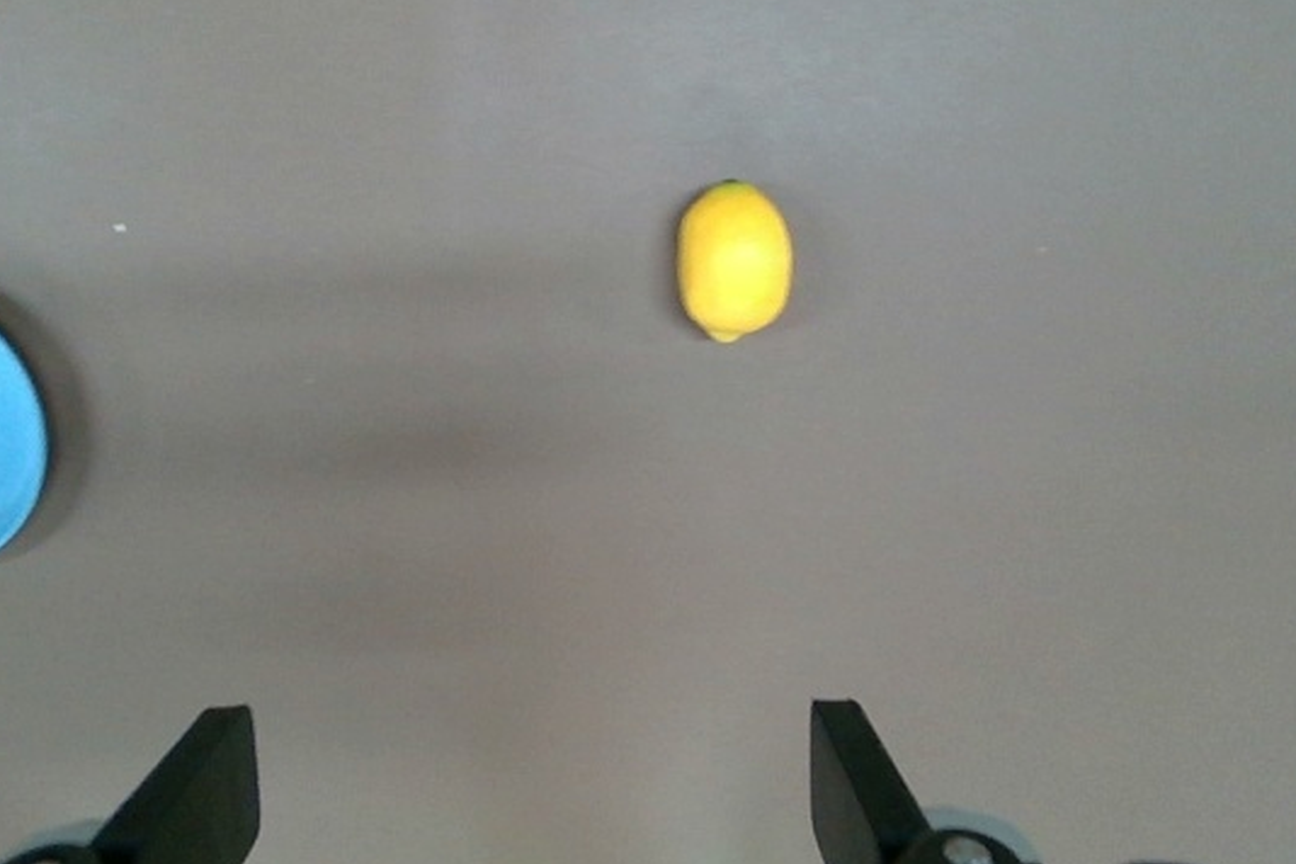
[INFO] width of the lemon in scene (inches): 2.5
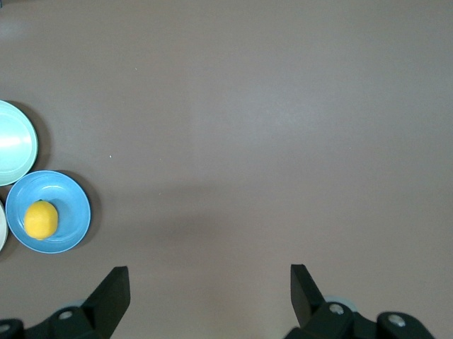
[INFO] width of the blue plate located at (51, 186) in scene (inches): 7.6
